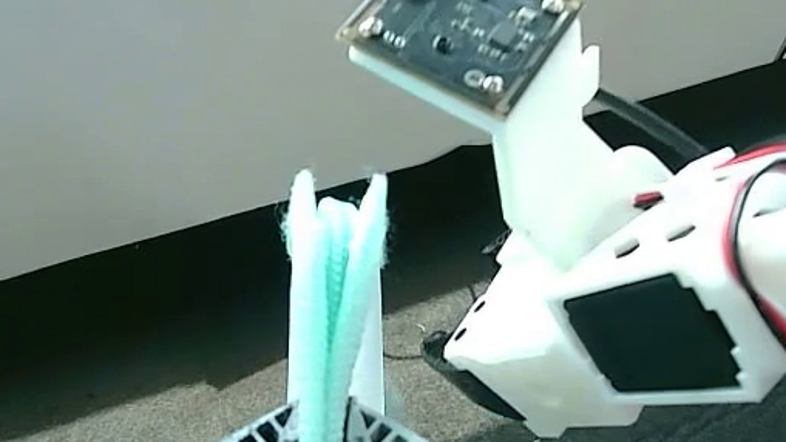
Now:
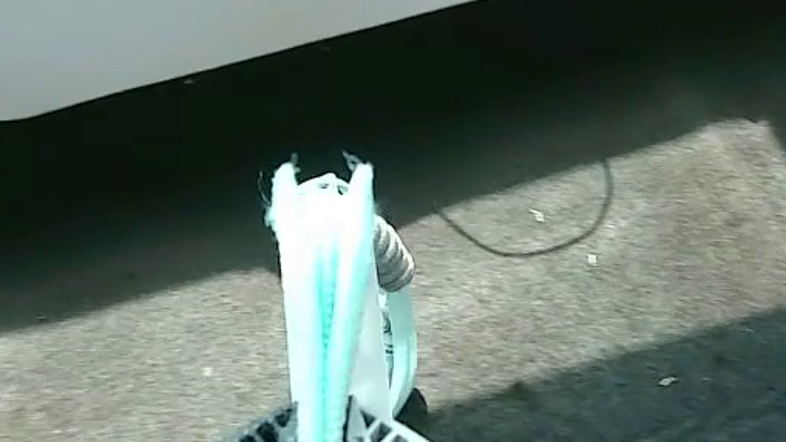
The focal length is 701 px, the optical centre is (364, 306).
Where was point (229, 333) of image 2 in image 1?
[176, 433]
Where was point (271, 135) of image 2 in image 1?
[209, 282]
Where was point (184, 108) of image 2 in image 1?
[139, 266]
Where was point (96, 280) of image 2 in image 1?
[63, 399]
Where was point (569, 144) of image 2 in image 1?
[442, 276]
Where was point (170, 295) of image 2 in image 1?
[127, 407]
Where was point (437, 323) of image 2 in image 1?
hidden
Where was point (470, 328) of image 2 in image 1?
hidden
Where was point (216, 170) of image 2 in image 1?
[166, 310]
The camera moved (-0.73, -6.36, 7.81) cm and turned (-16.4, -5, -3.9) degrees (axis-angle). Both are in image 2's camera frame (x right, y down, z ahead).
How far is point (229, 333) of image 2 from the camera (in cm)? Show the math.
In image 1: (176, 433)
Lens distortion: small
Without the rotation = (176, 433) rotated by (16.4, 5, 3.9) degrees = (241, 220)
Parallax in y = 220 - 333 = -113 px
Pixels from centre = 220 - 306 = -86 px
Depth = (focal length * move down - pixels from centre * move ahead) / parallax = (701 * (-6.36) - (-86) * 7.81) / (-113) = (-4458.36 - (-671.66)) / (-113) = -3786.7 / (-113) = 33.5 cm
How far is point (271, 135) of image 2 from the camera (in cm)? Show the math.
In image 1: (209, 282)
Lens distortion: small
Without the rotation = (209, 282) rotated by (16.4, 5, 3.9) degrees = (275, 66)
Parallax in y = 66 - 135 = -69 px
Pixels from centre = 66 - 306 = -240 px
Depth = (focal length * move down - pixels from centre * move ahead) / parallax = (701 * (-6.36) - (-240) * 7.81) / (-69) = (-4458.36 - (-1874.4)) / (-69) = -2583.96 / (-69) = 37.4 cm
